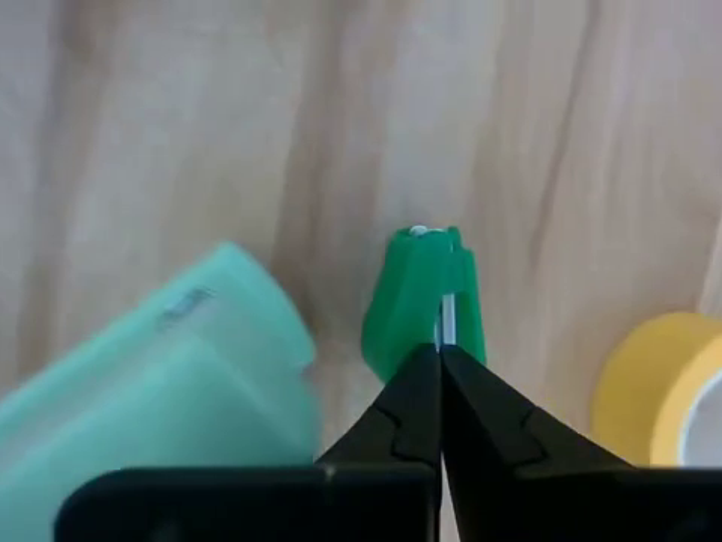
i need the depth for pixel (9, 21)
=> 3.4 inches, roughly.
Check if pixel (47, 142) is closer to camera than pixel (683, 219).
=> Yes.
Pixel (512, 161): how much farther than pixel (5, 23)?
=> 1.1 inches, approximately.
